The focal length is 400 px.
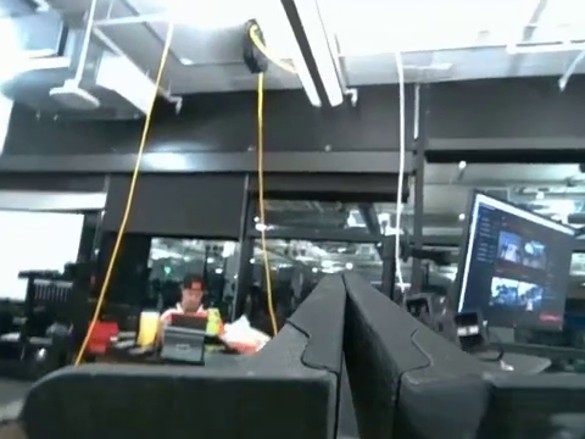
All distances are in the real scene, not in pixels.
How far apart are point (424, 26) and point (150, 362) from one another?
2980mm

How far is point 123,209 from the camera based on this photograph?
156.64 inches

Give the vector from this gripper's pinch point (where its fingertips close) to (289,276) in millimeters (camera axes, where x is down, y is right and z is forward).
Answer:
(533, -41, 3747)

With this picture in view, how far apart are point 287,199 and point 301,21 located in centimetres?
173.9

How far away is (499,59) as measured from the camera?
320.0cm

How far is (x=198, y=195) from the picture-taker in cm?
391.3

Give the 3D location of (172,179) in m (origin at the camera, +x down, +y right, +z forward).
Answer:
(-0.396, -1.200, 3.998)

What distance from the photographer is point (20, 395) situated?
12.379ft

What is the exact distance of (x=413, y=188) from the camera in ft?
11.257

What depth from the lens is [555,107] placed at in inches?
129.56

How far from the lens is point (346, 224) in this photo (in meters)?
3.800

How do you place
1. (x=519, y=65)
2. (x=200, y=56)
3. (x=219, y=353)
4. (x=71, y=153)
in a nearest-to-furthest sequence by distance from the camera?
1. (x=219, y=353)
2. (x=519, y=65)
3. (x=200, y=56)
4. (x=71, y=153)

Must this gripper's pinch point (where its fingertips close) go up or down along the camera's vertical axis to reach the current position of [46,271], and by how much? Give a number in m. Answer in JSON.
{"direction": "down", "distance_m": 0.298}

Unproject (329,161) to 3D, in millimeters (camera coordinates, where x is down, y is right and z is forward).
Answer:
(-528, 342, 3614)

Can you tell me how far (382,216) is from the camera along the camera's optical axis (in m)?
3.742

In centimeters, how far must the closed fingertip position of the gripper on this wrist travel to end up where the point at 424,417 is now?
6.0

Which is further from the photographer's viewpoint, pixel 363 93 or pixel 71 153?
pixel 71 153

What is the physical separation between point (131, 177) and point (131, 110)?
0.676 m

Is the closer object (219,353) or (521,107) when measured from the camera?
(219,353)

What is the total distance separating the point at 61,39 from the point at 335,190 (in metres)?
2.631

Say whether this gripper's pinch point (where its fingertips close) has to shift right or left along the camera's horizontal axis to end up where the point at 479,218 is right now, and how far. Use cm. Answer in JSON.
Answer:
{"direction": "right", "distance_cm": 50.2}

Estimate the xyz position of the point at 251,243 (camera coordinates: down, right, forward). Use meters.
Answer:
(0.236, -0.400, 3.920)

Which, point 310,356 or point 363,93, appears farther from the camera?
point 363,93

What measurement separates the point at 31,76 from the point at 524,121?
4572mm

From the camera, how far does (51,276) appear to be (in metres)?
2.430

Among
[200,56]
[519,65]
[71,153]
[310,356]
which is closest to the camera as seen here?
[310,356]

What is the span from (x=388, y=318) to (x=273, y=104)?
158.99 inches
